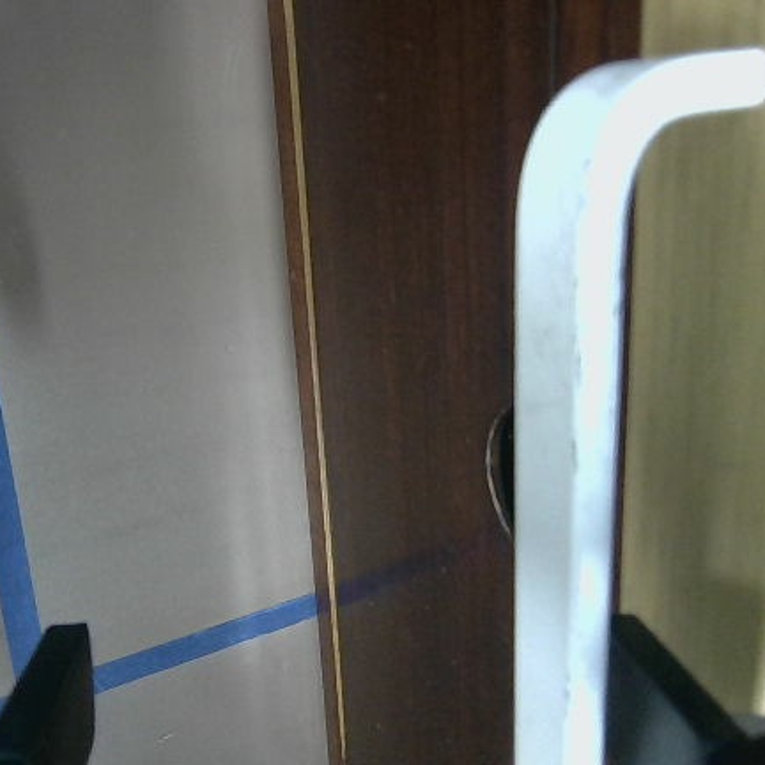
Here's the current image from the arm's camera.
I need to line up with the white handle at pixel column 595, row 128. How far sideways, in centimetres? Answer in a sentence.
For the fingers to line up with the white handle at pixel column 595, row 128, the hand should shift 2.8 centimetres right.
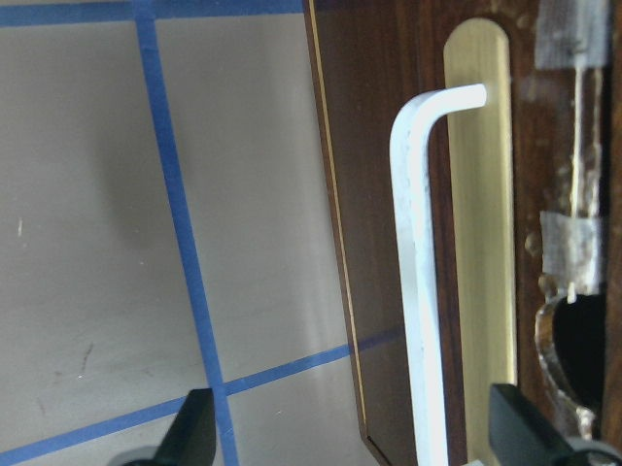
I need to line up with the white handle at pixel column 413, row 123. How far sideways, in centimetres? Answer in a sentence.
For the fingers to line up with the white handle at pixel column 413, row 123, the hand should shift 1.9 centimetres right.
